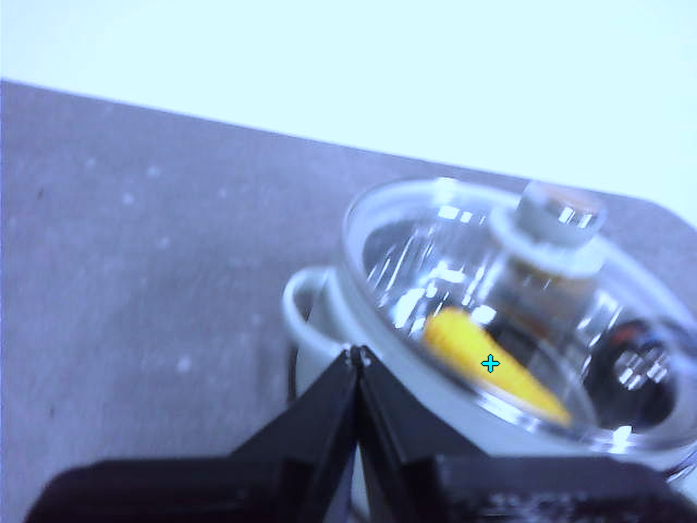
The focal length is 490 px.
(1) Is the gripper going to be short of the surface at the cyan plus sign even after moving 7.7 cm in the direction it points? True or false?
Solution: True.
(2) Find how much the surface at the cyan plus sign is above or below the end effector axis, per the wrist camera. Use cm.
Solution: Down 10.0 cm.
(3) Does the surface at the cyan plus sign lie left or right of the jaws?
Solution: Right.
